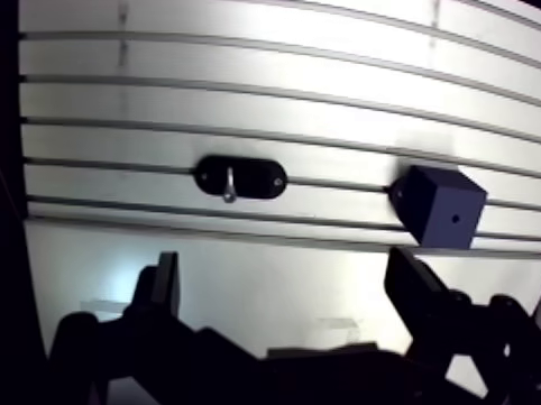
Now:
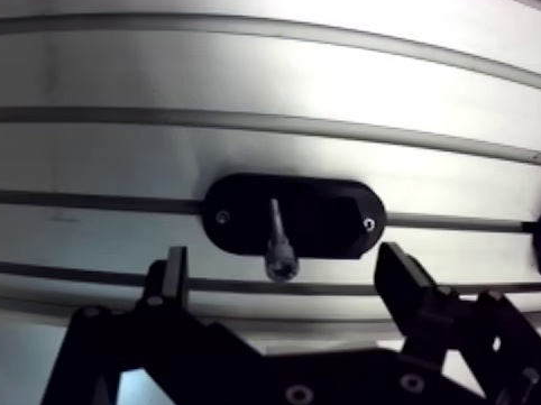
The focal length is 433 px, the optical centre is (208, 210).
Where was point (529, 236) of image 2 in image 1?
[385, 194]
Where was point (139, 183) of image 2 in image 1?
[165, 159]
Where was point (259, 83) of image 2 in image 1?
[224, 113]
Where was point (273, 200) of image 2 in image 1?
[229, 167]
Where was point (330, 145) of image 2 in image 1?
[261, 142]
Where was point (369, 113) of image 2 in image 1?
[279, 127]
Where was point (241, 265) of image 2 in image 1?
[215, 202]
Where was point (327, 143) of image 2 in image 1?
[259, 141]
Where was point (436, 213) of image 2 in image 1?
[320, 179]
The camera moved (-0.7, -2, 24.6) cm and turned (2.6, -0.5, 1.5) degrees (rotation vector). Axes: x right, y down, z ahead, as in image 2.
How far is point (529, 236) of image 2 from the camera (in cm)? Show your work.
In image 1: (385, 194)
Lens distortion: too large to triangulate
Estimated depth ≈ 24.4 cm
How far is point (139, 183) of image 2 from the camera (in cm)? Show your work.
In image 1: (165, 159)
Lens distortion: small
With the camera's turn undone = (165, 159) rotated by (-2.6, 0.5, -1.5) degrees = (168, 180)
Parallax in x = 168 - 139 = 29 px
Pixels from centre = 168 - 208 = -40 px
Depth = (focal length · move right - pixels from centre · move ahead) / parallax = (433 · (-0.7) - (-40) · 24.6) / 29 = (-303.1 - (-984)) / 29 = 680.9 / 29 = 23.5 cm
